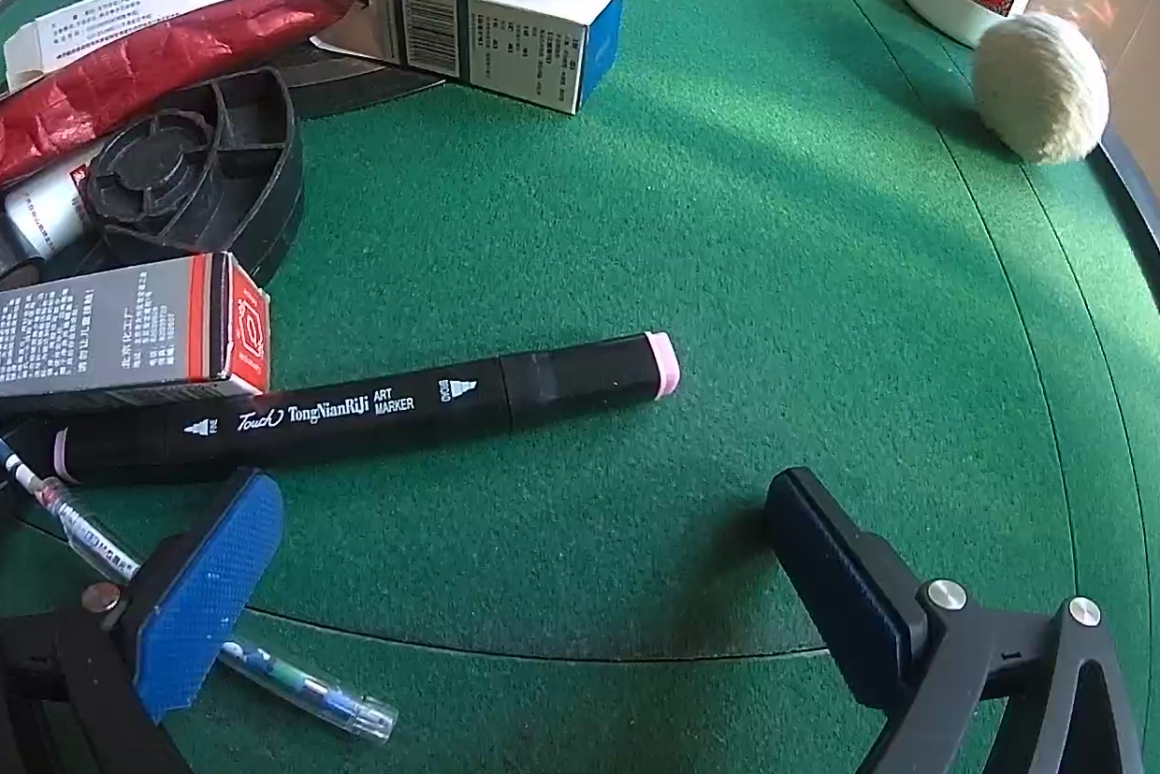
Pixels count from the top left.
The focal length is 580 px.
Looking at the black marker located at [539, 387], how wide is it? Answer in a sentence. The estimated width of the black marker located at [539, 387] is 0.5 inches.
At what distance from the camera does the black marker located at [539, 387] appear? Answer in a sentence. The estimated depth of the black marker located at [539, 387] from the camera is 4.4 inches.
